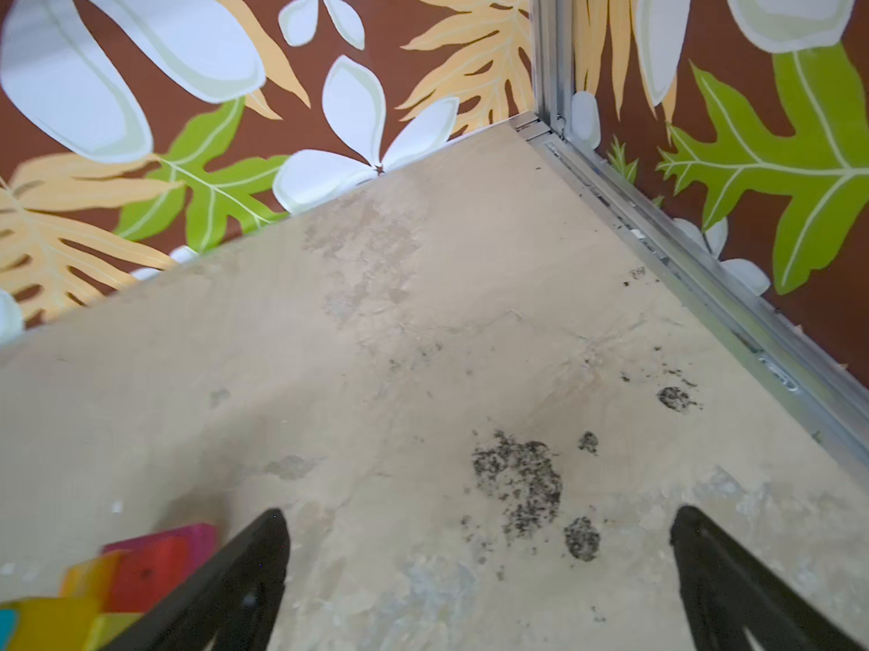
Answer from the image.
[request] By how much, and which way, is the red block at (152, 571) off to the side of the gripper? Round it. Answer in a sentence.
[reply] The lateral offset of the red block at (152, 571) from the gripper fingertips is 16 centimetres to the left.
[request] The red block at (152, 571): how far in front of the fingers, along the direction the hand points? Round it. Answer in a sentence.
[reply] Counting only the direction the gripper points, the red block at (152, 571) is ahead of the jaw tips by 6 centimetres.
